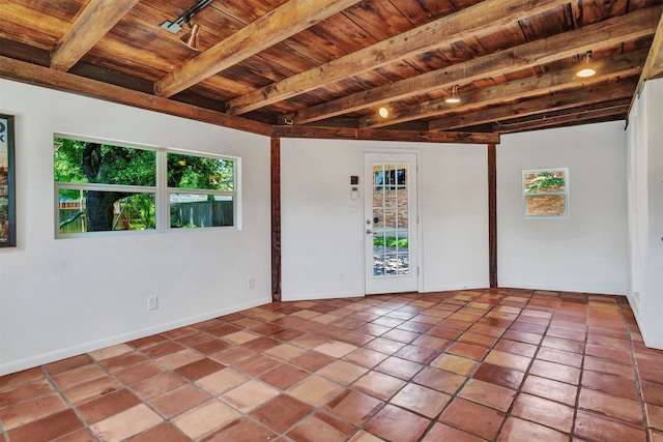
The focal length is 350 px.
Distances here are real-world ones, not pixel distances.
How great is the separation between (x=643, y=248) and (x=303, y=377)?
3.08 meters

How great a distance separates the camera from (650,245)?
2949 millimetres

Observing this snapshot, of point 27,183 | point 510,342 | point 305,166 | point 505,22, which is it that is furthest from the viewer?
point 305,166

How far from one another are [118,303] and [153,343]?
18.3 inches

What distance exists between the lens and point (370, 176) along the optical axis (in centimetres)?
482

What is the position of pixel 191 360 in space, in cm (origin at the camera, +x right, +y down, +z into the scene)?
(-110, 110, 278)

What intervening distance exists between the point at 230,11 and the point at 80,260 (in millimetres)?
2269

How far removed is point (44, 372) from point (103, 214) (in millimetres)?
1274

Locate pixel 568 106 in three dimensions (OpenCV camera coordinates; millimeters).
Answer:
(2561, -1244, 3828)

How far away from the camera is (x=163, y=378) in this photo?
2484 mm

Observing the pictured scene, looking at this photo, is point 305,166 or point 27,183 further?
point 305,166

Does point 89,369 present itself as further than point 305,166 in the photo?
No

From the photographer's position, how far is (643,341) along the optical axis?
3.03 metres

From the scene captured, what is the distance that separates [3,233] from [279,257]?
2625 mm

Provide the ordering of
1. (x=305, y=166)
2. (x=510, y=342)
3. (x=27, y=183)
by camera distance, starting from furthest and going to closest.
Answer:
(x=305, y=166)
(x=510, y=342)
(x=27, y=183)

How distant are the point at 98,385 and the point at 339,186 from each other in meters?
3.24

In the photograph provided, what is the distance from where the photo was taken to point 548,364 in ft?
8.66

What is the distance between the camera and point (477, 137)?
5.09 metres

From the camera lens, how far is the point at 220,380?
2.46 metres

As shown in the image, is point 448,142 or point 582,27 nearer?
point 582,27

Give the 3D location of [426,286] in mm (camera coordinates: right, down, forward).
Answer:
(1336, 920, 4988)

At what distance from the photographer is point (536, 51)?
2.61 meters

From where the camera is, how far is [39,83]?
8.75ft
